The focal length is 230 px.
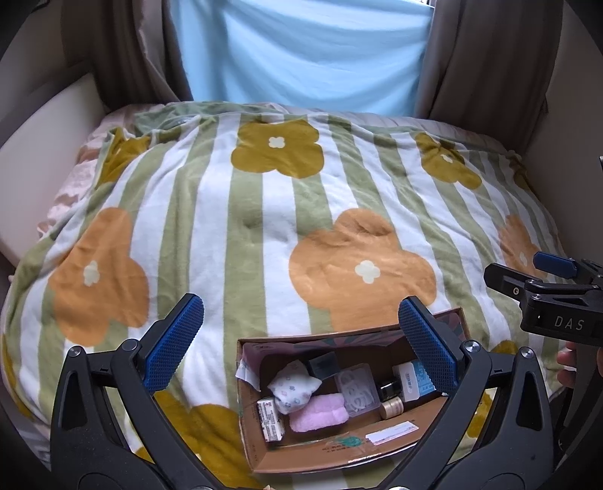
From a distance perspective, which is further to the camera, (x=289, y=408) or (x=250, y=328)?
(x=250, y=328)

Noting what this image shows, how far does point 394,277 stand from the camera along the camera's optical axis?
377 millimetres

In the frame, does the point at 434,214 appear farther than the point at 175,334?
Yes

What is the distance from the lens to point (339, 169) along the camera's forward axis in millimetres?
550

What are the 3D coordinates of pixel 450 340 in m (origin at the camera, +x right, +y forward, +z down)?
(0.060, 0.072, 0.042)

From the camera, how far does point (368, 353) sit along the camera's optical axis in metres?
0.316

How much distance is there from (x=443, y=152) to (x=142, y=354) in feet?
2.516

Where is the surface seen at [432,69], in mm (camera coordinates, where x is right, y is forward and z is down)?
(526, 649, -669)

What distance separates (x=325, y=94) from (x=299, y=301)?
938 mm

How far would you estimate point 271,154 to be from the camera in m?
0.597

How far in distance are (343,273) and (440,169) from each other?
0.410 metres

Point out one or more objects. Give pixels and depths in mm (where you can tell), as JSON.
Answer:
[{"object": "flowered blanket", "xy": [264, 226], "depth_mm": 472}, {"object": "cream padded panel", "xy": [42, 140]}, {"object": "white-and-blue box", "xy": [412, 380], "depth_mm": 261}, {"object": "pink cloth", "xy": [320, 416], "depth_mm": 244}, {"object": "small white packet", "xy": [270, 419]}, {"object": "light blue cloth", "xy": [301, 53], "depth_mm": 776}]

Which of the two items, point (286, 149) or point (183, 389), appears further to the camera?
point (286, 149)

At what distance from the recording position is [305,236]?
1.498 ft

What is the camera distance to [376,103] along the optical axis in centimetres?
89.1

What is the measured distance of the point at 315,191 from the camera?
1.682 ft

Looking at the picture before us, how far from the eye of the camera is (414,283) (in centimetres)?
36.4

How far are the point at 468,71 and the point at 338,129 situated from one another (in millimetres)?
661
